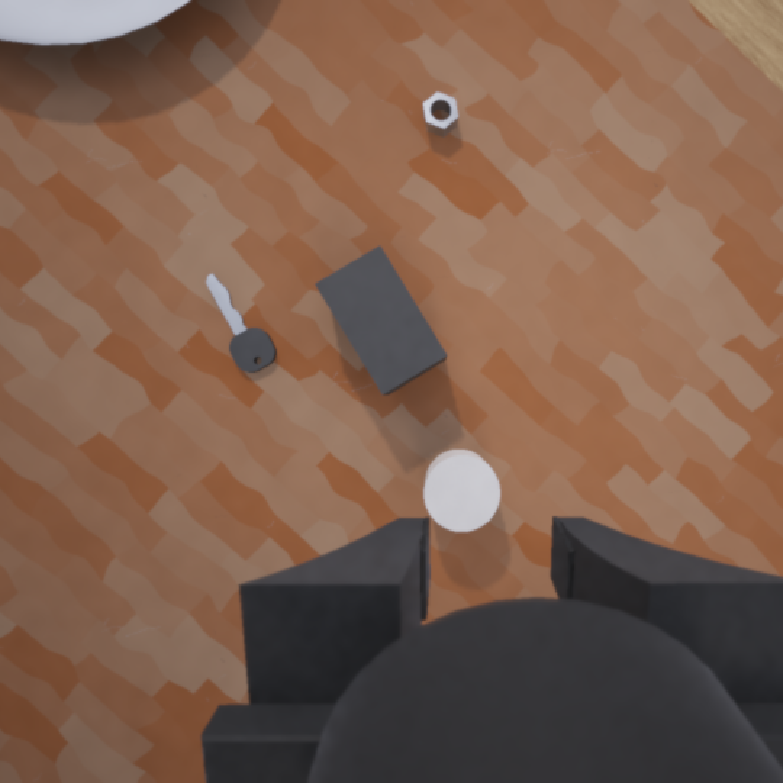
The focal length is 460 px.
to reach the nut do the jaws go right?
no
Operator question: is the block on the right of the gripper?
no
Could you work out how far sideways the hand needs to shift to line up with the cap? In cm, please.
0.6 left
From the wrist camera's point of view, how high or low is the key relative to the gripper's aim? In cm, please.
5.0 up
relative position of point column 740, row 557 wrt fingertips in gripper coords
In cm, please.
14.1 right, 6.5 down, 11.0 forward
how far point column 16, row 376 from gripper fingers
In cm, please. Leave out the unit.
25.1
Does the robot need to move its hand up or down, as its camera sees things, to point at the nut?
up
Is the gripper to the left of the key in the image?
no
